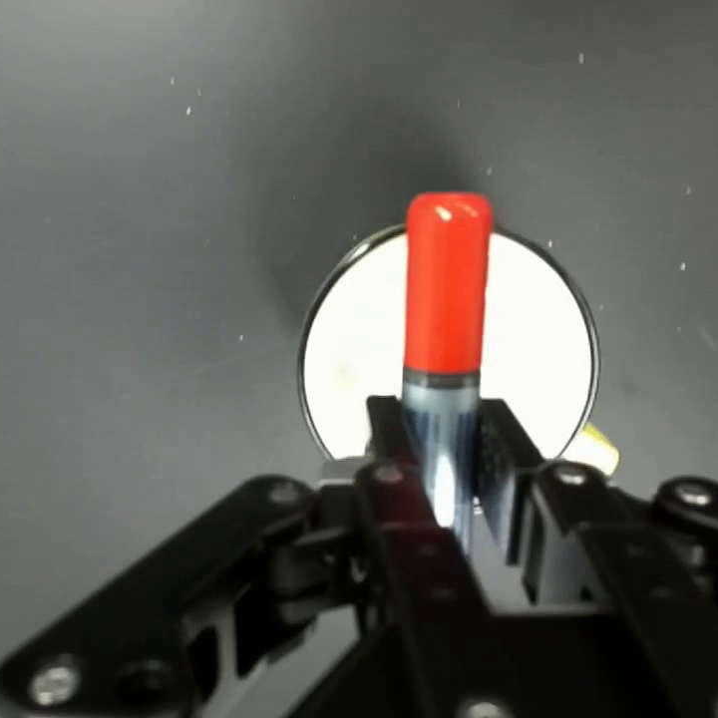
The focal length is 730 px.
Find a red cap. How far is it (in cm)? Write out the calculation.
Position in the image: (450, 215)
Edge pixels: (446, 373), (449, 194)
Apparent span = sqrt((449 - 446)^2 + (373 - 194)^2) = 179 px
True span ≈ 3.8 cm
Depth = focal length * true span / apparent span = 730 * 3.8 / 179 = 15.5 cm
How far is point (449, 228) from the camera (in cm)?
15.2
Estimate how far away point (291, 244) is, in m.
0.312
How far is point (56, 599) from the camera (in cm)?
35.5
